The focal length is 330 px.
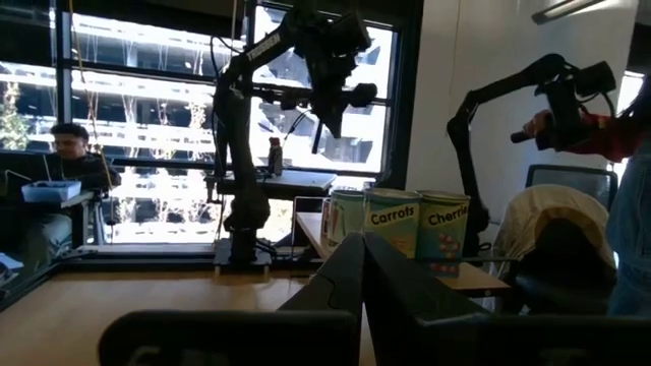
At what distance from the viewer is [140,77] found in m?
2.66

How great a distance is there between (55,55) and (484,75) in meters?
3.33

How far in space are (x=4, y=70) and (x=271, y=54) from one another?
2962 mm

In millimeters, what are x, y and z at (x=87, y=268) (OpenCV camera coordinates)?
(-502, 172, 679)

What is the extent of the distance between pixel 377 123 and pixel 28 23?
113.24 inches

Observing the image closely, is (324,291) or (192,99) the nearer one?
(324,291)

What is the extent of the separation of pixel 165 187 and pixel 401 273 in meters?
3.03

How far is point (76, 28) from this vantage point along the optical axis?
2.53 meters

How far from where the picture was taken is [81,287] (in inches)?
23.70

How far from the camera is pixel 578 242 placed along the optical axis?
154.7cm

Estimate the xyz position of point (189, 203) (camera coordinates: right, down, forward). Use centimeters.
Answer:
(-118.9, 15.0, 280.7)

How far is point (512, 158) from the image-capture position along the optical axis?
8.281 ft

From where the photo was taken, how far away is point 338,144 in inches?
122.15

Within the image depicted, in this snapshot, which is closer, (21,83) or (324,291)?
(324,291)

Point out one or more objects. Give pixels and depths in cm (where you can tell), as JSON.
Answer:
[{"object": "cans", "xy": [392, 220], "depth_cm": 35.6}, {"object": "person", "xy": [66, 142], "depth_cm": 209.8}, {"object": "red sleeve", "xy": [610, 128]}]

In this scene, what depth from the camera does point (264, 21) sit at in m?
2.69

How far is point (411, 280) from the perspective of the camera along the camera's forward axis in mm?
70

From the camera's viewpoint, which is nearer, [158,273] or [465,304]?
[465,304]
